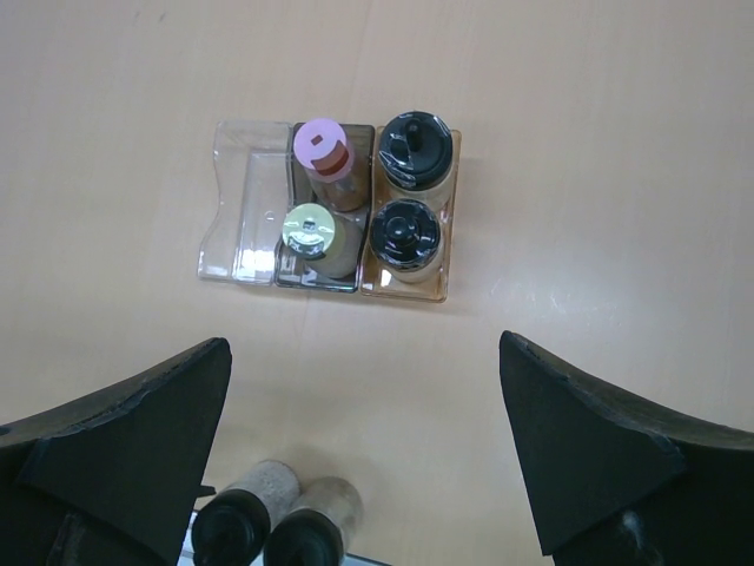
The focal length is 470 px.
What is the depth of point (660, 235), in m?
0.453
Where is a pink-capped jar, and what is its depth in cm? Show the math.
Position in the image: (323, 150)
Opposite edges: (310, 177), (355, 152)
Apparent size = sqrt((355 - 310)**2 + (177 - 152)**2) = 51 px
Physical size ~ 4.5 cm
Distance = focal length * physical size / apparent size = 470 * 4.5 / 51 = 41.5 cm
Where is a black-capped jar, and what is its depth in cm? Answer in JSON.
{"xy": [407, 242], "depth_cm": 36.0}
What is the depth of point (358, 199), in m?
0.469
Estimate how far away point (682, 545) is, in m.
0.062
